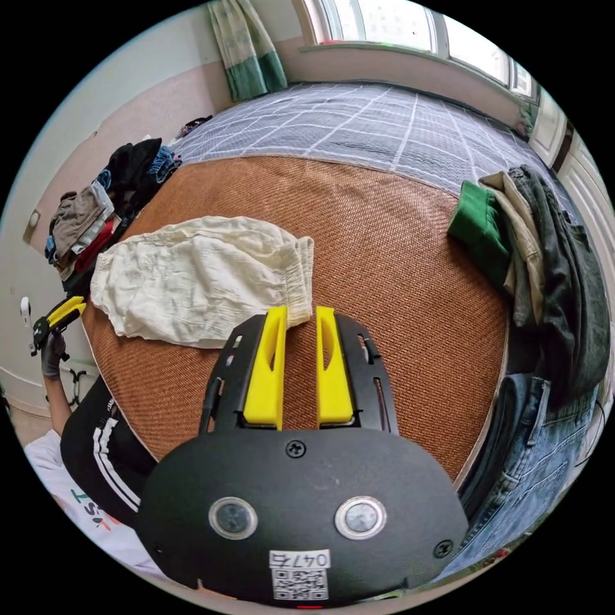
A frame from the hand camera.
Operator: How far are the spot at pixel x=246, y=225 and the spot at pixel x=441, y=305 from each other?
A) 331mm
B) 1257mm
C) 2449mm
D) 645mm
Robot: A) 331mm
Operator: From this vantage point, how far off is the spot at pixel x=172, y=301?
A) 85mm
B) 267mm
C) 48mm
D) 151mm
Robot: B) 267mm
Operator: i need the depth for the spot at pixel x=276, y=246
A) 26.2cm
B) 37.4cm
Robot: A) 26.2cm
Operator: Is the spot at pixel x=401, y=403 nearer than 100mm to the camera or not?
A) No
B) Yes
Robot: A) No
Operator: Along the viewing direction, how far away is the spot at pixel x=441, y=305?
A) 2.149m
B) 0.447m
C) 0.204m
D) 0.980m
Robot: C) 0.204m
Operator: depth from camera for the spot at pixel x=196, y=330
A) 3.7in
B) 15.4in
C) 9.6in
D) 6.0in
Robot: C) 9.6in
